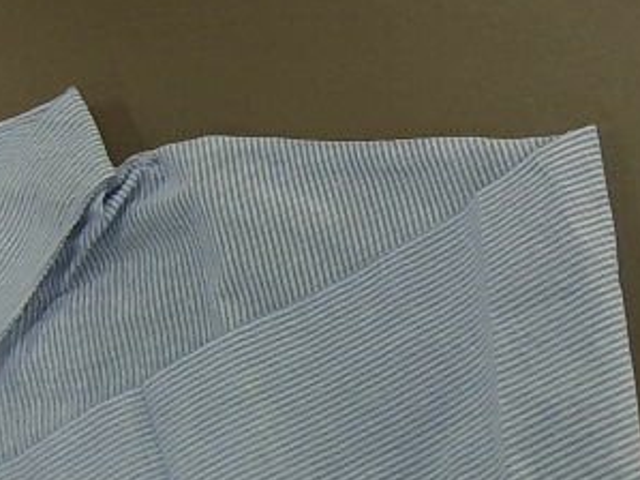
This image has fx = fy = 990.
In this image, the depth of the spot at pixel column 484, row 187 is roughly 0.347 metres.
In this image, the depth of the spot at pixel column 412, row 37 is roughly 0.379 metres.
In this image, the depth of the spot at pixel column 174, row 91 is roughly 0.410 metres.
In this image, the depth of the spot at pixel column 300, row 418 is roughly 0.348 metres.
